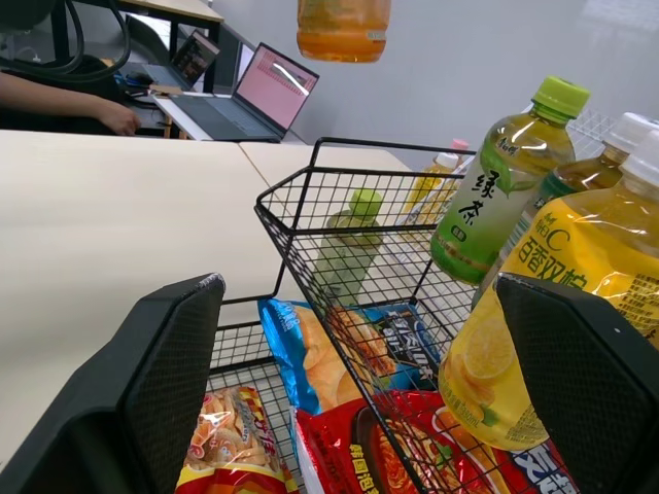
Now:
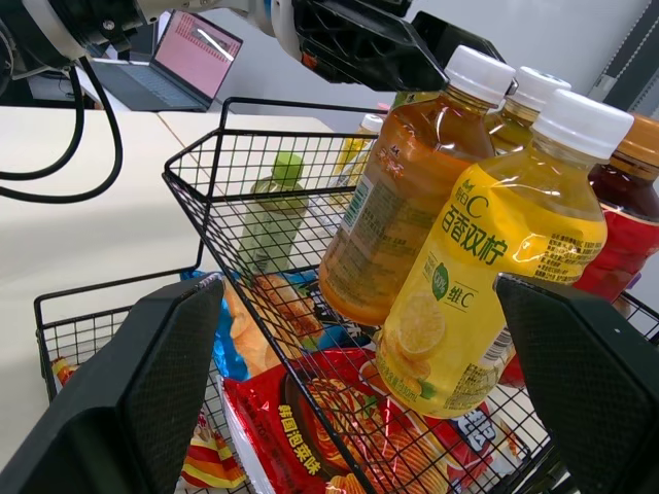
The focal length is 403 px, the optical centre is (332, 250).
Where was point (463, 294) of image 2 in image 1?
hidden
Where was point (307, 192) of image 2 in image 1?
[385, 229]
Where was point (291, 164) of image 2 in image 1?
[373, 201]
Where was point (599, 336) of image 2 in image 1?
on the gripper
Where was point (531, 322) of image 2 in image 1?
on the gripper
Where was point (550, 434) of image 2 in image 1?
on the gripper
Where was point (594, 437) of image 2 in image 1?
on the gripper
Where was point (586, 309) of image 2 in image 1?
on the gripper
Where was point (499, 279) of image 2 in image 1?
on the gripper
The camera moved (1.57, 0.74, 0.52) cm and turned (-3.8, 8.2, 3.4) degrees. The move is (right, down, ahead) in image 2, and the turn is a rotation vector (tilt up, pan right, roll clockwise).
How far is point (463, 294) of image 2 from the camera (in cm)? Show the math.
Match in image 1: hidden, so can't triangulate
Estimated depth: about 16.9 cm
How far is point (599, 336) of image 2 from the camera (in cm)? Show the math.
Match in image 1: it moves with the camera, so can't triangulate
Estimated depth: about 6.6 cm
